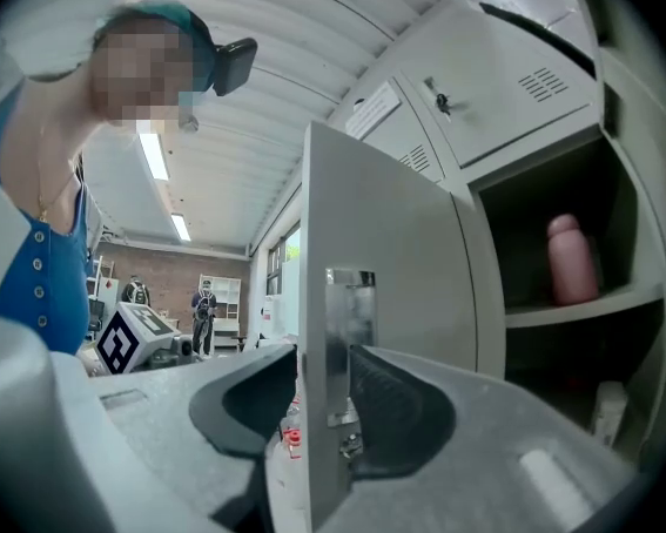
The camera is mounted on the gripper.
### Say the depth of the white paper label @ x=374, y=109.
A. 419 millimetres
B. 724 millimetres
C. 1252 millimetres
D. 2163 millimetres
A.

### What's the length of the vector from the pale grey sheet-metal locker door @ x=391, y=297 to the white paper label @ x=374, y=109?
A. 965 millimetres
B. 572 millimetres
B.

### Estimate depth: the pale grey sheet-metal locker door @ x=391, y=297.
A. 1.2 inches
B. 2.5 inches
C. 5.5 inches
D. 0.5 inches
C.

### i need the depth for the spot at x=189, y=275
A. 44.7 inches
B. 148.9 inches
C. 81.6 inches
B.

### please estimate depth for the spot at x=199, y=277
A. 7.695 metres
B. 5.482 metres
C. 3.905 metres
C.

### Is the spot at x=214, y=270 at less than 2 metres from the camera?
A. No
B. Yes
A.

